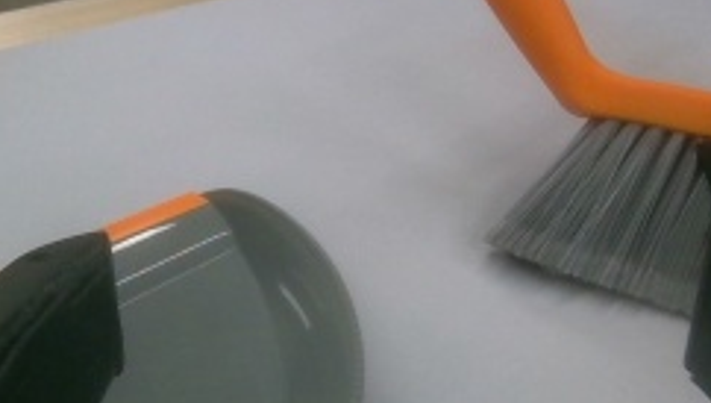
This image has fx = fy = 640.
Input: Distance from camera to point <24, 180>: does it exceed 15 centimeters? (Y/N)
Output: Y
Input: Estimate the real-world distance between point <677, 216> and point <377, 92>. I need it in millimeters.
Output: 169
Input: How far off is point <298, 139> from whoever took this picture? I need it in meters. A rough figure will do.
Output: 0.31
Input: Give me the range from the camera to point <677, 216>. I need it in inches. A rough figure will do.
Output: 9
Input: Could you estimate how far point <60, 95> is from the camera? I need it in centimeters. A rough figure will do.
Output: 32
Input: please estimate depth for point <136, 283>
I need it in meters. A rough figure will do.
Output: 0.22
